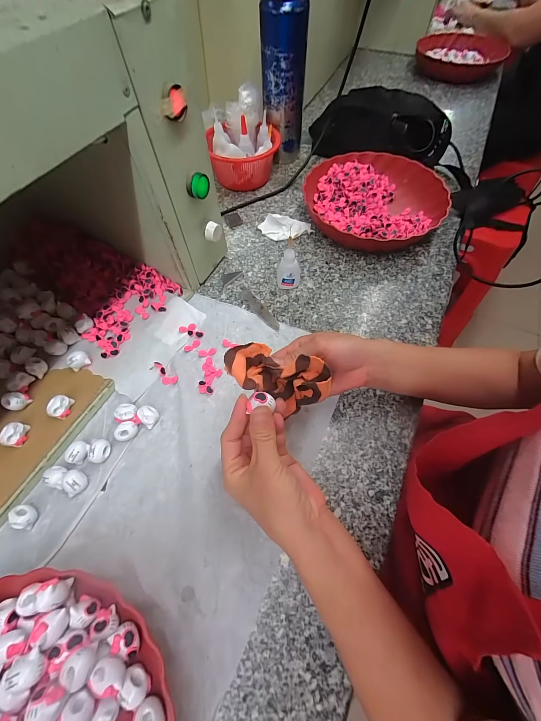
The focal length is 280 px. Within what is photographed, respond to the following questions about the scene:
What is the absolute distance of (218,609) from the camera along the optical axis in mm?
264

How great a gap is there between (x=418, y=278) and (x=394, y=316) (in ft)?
0.310

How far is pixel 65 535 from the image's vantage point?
29.6 cm

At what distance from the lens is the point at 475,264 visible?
37.28 inches

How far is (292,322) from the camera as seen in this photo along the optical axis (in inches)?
16.73

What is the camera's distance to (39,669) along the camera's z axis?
0.704 feet

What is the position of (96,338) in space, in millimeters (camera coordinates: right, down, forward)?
(-239, -30, 390)

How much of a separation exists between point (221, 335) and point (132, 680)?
35.3 centimetres

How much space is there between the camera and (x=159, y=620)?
0.858 ft

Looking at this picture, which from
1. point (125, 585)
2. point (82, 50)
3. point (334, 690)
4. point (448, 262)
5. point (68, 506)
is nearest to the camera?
point (82, 50)

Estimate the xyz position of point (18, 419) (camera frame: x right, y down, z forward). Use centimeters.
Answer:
(-30.0, 7.0, 33.8)

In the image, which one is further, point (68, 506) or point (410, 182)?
point (410, 182)

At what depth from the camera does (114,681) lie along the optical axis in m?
0.221

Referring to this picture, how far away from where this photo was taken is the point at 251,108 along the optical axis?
529 mm

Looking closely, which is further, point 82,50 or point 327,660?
point 327,660

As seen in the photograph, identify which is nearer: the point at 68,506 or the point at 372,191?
the point at 68,506

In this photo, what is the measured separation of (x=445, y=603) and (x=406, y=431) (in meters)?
0.163

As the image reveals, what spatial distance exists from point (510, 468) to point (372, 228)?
15.27 inches

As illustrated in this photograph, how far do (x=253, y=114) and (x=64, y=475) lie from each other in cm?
66.2

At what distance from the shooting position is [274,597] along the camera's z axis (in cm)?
27.3

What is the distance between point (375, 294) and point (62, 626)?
1.691 ft

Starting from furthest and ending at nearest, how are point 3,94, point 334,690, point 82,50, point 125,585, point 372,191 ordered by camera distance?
1. point 372,191
2. point 125,585
3. point 334,690
4. point 82,50
5. point 3,94

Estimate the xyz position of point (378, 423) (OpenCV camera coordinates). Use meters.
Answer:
(0.134, 0.078, 0.351)
